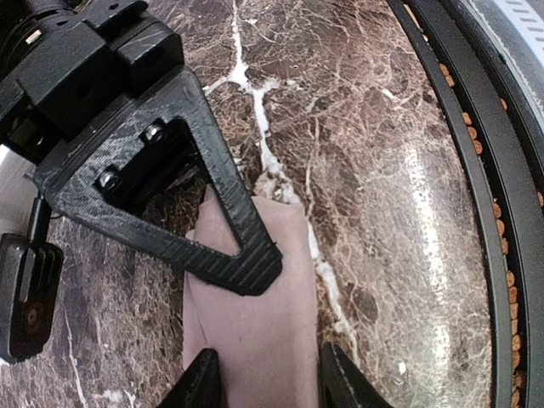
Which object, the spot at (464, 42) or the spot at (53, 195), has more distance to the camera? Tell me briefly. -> The more distant is the spot at (464, 42).
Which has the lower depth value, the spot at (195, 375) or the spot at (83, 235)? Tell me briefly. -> The closer one is the spot at (195, 375).
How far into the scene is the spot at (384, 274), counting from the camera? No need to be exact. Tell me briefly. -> About 0.11 m from the camera.
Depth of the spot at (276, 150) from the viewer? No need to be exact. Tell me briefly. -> Depth: 0.15 m.
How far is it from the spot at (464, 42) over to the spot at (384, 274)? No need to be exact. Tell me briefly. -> 0.15 m or so.
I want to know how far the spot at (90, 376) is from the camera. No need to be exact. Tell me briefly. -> Roughly 0.14 m.
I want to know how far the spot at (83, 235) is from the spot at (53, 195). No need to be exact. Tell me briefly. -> Best guess: 0.12 m.
